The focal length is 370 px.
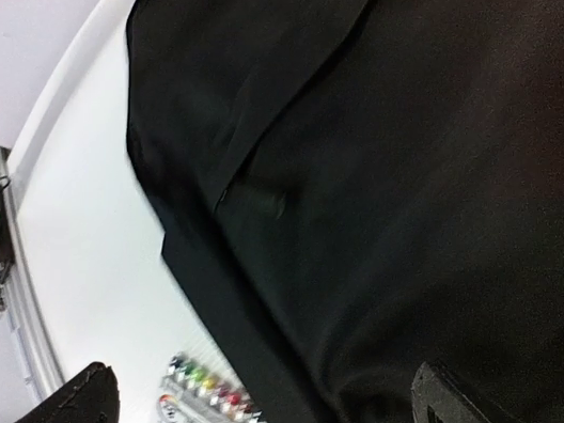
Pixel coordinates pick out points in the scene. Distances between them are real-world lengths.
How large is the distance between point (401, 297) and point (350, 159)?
76 mm

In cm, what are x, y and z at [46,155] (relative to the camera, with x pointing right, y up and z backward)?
(-36.4, 8.5, -48.5)

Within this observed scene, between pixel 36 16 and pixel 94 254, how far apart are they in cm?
45.6

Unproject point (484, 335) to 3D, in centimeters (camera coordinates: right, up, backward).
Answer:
(9.2, -5.7, -14.4)

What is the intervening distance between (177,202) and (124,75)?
24.6 cm

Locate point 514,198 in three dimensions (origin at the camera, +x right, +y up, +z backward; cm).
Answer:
(10.2, 0.5, -14.0)

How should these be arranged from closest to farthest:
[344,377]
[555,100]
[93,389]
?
[93,389], [555,100], [344,377]

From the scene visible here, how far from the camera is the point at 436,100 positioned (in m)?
0.166

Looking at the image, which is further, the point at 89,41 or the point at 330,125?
the point at 89,41

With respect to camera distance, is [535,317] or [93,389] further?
[535,317]

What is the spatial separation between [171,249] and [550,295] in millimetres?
249

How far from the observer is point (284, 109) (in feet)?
0.709

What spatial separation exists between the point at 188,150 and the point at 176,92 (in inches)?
1.82

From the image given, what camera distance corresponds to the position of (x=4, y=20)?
44.3 centimetres

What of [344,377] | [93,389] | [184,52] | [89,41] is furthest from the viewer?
[89,41]

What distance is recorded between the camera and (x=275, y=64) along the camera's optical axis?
0.714 ft

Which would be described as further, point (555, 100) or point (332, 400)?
point (332, 400)

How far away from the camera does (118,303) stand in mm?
339

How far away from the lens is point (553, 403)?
0.119m

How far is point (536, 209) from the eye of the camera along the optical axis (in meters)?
0.133

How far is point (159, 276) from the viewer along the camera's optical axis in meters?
0.314

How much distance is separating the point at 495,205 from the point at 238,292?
6.27 inches

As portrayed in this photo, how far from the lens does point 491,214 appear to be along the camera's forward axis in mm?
146
